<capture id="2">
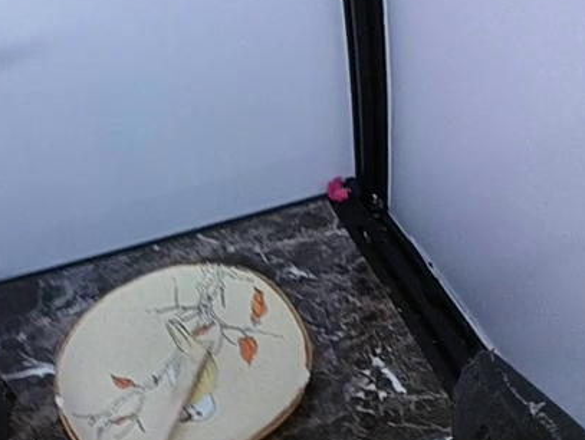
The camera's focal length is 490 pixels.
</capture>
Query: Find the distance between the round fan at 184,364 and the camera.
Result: about 14.2 in
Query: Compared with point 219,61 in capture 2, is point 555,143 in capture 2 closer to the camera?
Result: yes
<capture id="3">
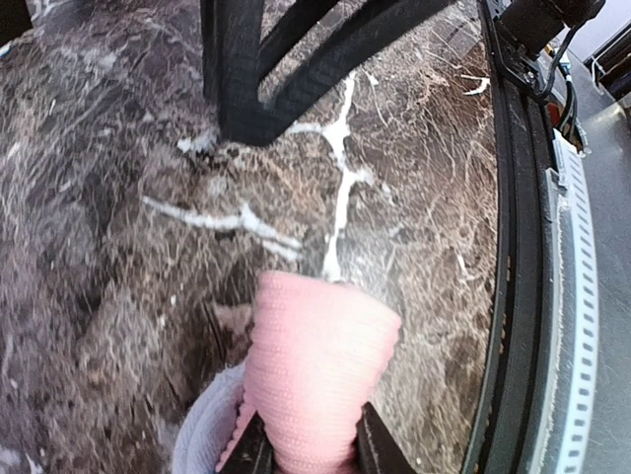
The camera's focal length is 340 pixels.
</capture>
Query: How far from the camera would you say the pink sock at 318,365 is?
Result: about 2.9 in
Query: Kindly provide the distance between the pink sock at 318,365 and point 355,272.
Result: about 3.0 in
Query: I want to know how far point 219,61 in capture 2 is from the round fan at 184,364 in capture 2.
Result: about 10.8 in
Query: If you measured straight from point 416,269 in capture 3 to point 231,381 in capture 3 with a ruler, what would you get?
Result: about 3.9 in
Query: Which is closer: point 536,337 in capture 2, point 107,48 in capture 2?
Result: point 536,337 in capture 2
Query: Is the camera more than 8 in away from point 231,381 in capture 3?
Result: no
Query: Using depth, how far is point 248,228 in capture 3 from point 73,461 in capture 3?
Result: about 4.7 in
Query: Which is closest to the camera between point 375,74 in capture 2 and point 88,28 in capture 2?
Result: point 88,28 in capture 2
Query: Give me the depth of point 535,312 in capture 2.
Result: about 13.2 in
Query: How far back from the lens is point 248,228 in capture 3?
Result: about 5.4 in
